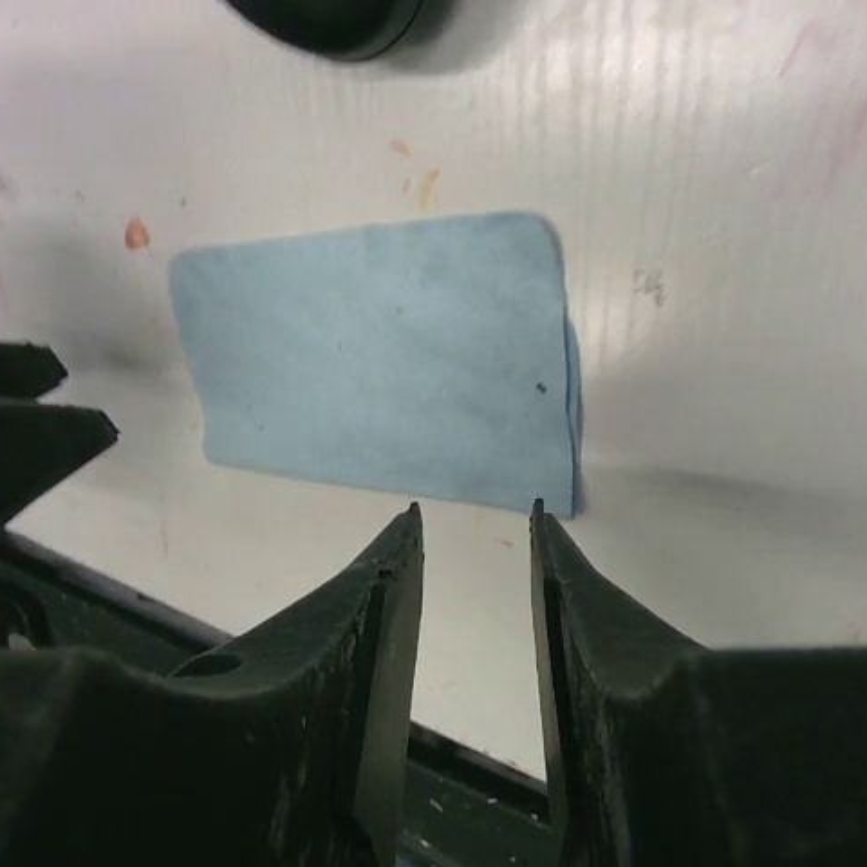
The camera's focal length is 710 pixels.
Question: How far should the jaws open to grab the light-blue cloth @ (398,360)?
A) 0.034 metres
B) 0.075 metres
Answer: B

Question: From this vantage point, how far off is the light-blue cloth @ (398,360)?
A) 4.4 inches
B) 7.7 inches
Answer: B

